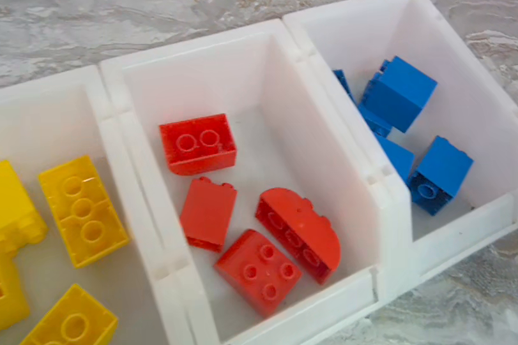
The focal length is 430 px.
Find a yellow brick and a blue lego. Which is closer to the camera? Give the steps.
Yellow brick: at (66, 340), depth: about 23.0 cm
Blue lego: at (436, 181), depth: about 30.3 cm
Depths: 23.0 < 30.3
Answer: yellow brick
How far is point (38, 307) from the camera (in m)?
0.253
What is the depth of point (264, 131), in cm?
34.0
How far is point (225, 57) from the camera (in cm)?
28.6
